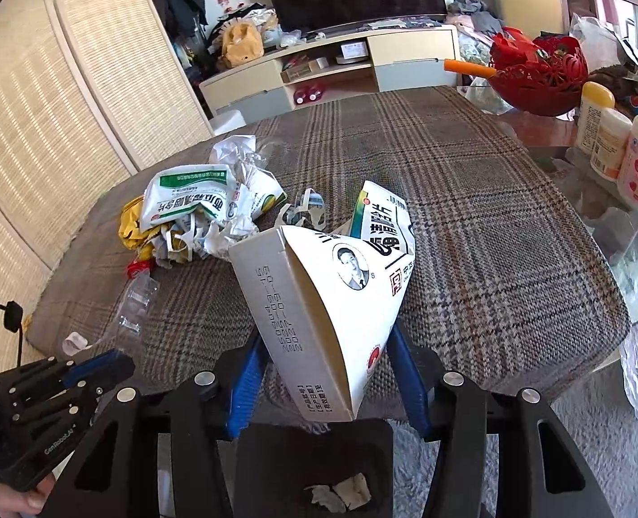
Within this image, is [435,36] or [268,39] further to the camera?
[268,39]

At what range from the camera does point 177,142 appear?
94.0 centimetres

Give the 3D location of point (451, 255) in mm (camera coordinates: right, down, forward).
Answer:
(101, -3, 195)

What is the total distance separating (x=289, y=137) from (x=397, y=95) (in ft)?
0.733

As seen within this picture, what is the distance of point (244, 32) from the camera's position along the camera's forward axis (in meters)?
1.138

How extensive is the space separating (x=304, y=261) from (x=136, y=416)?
2.82 inches

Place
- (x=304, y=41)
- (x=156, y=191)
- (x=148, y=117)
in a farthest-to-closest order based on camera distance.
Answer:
1. (x=304, y=41)
2. (x=148, y=117)
3. (x=156, y=191)

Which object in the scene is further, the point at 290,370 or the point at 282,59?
the point at 282,59

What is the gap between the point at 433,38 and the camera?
98.5cm

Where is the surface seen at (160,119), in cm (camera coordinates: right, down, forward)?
(-61.5, -53.7, 83.9)

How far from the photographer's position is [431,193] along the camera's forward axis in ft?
0.806

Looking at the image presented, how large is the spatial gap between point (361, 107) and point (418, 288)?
387 mm

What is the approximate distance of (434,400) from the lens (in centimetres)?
6.8

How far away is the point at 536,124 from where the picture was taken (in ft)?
1.046

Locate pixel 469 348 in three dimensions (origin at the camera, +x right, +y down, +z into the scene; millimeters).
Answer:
(93, 56, 147)

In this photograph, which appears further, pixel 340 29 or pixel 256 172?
pixel 340 29

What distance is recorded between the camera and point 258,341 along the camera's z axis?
9.9 cm

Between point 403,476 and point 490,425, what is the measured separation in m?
0.473

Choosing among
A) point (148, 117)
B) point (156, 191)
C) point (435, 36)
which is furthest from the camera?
point (435, 36)

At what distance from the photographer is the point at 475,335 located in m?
0.151

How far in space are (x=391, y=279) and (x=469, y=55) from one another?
1.655 m

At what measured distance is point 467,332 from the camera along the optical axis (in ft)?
0.507

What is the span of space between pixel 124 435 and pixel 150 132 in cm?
107.4
